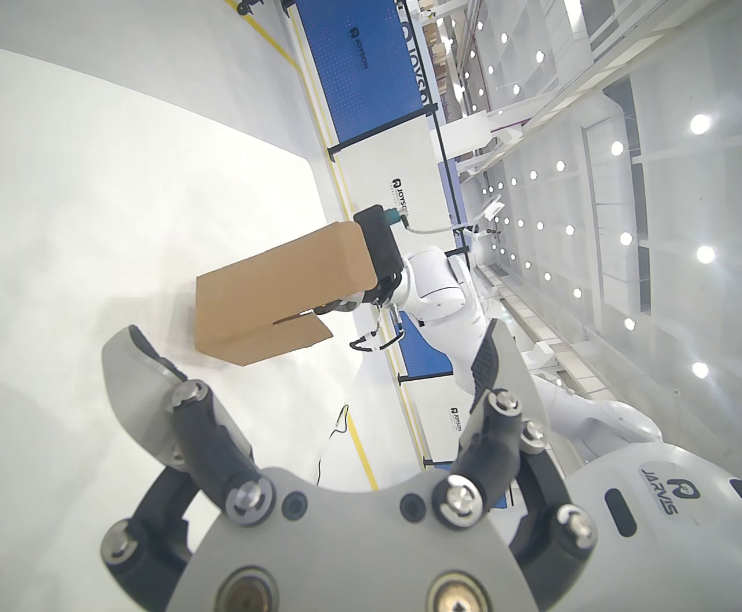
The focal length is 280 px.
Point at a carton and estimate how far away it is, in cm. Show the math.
Location: (278, 284)
Edges: (194, 334), (372, 264)
Apparent span = √((372 - 194)² + (334 - 264)²) = 191 px
Physical span ≈ 18.8 cm
Depth = focal length · physical span / apparent span = 280 · 18.8 / 191 = 27.6 cm
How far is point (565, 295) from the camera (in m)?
5.88
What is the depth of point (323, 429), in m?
0.55
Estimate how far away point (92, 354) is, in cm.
20.7
